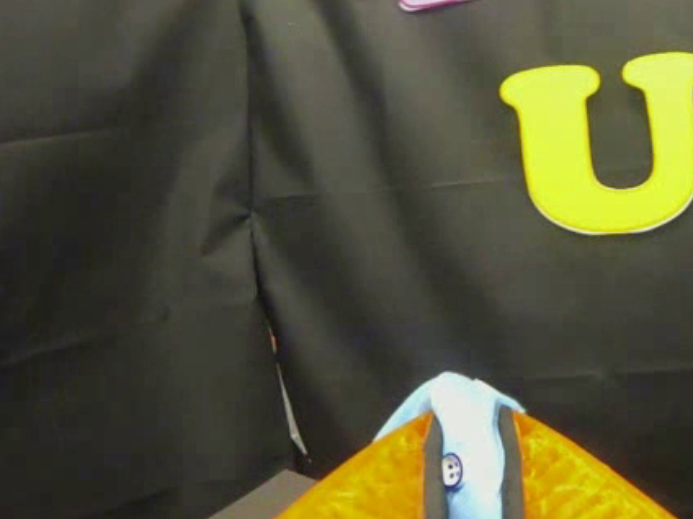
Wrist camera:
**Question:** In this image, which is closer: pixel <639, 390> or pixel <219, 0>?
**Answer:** pixel <639, 390>

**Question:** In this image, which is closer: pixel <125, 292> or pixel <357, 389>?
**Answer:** pixel <125, 292>

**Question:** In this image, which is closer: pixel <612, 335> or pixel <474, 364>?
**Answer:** pixel <612, 335>

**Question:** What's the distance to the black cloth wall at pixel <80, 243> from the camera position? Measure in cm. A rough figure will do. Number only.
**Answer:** 78

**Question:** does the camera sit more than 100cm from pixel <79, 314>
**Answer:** No.

